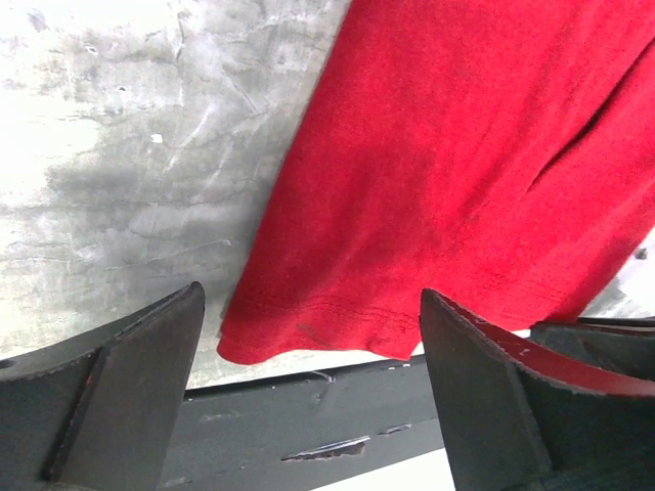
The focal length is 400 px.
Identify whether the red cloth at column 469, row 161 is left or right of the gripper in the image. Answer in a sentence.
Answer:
The lateral correction needed for the red cloth at column 469, row 161 is to the right.
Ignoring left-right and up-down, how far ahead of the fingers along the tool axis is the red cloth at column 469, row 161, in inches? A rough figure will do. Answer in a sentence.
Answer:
The red cloth at column 469, row 161 lies ahead of the gripper tips, along the gripper axis, by 2 in.
